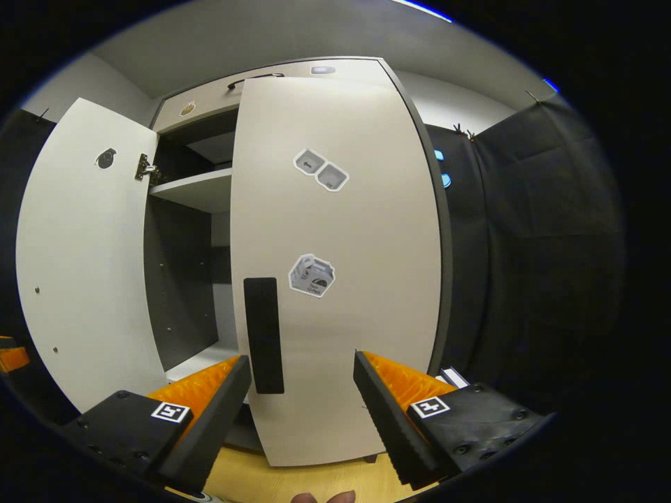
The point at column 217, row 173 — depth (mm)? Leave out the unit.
308
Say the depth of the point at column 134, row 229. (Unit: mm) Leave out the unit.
261
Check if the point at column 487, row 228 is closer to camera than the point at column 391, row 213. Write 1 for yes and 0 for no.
0
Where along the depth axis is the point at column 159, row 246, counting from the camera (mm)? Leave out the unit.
339
